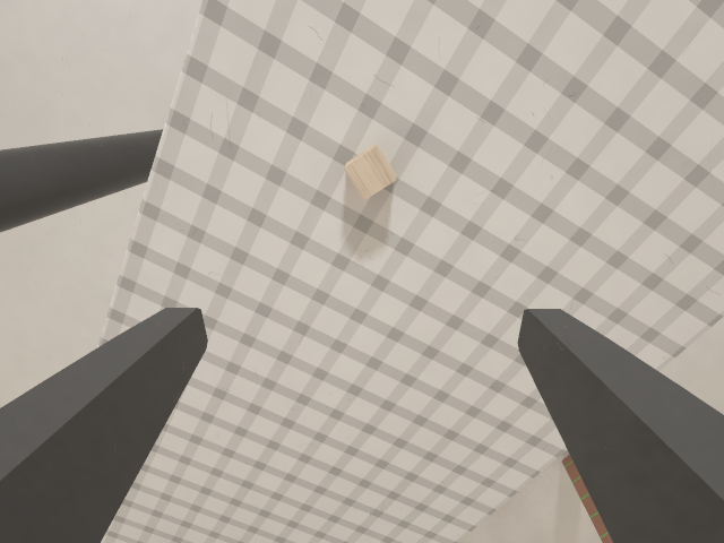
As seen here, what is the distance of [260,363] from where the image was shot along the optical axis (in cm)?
39.4

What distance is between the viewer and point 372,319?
1.197 feet

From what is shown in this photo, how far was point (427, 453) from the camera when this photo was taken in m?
0.439

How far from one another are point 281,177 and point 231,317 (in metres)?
0.153

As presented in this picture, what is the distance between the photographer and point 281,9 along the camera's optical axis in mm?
261

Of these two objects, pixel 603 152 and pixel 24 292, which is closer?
pixel 603 152

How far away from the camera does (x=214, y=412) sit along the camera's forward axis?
42.7 cm

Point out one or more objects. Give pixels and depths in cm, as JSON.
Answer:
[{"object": "cube", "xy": [370, 171], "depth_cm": 27.7}]

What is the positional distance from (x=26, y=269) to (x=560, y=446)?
4.737ft

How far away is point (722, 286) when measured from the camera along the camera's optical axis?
0.334 meters

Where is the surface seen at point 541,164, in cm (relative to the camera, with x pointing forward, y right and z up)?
(29.7, 14.4, 8.6)

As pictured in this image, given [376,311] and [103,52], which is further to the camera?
[103,52]

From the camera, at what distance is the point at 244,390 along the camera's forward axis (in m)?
0.411

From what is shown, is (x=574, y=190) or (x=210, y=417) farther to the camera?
(x=210, y=417)

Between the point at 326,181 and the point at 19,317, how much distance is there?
4.643ft

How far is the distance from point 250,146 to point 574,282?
0.308 meters

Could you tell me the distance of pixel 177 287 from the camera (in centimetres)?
36.0

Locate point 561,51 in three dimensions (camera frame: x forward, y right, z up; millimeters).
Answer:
(264, 143, 157)
